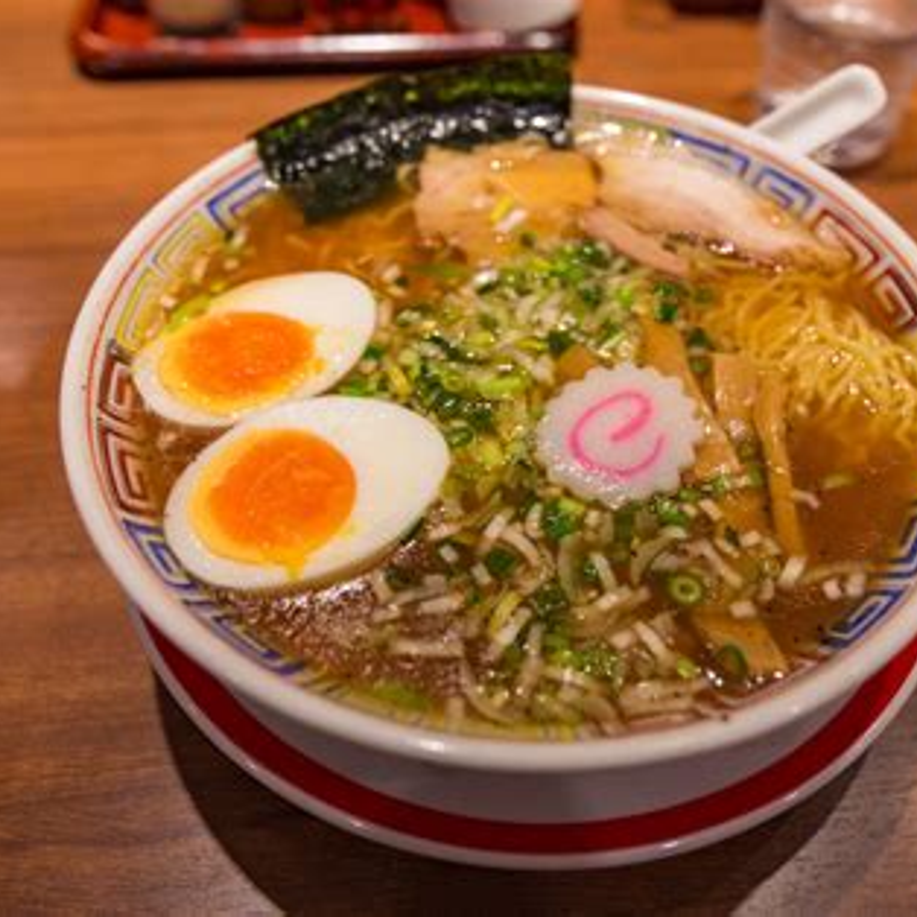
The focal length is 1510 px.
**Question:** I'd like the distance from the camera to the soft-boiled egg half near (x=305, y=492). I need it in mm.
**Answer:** From the viewpoint of this photo, the soft-boiled egg half near (x=305, y=492) is 351 mm away.

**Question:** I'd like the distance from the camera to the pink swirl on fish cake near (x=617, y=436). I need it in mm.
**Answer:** From the viewpoint of this photo, the pink swirl on fish cake near (x=617, y=436) is 371 mm away.

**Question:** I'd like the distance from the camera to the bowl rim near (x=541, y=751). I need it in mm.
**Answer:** From the viewpoint of this photo, the bowl rim near (x=541, y=751) is 287 mm away.

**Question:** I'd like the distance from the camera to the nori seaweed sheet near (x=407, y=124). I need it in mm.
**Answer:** From the viewpoint of this photo, the nori seaweed sheet near (x=407, y=124) is 458 mm away.

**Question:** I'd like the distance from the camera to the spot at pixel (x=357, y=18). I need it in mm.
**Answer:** From the viewpoint of this photo, the spot at pixel (x=357, y=18) is 589 mm away.

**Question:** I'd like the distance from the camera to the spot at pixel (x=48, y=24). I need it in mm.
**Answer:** From the viewpoint of this photo, the spot at pixel (x=48, y=24) is 599 mm away.

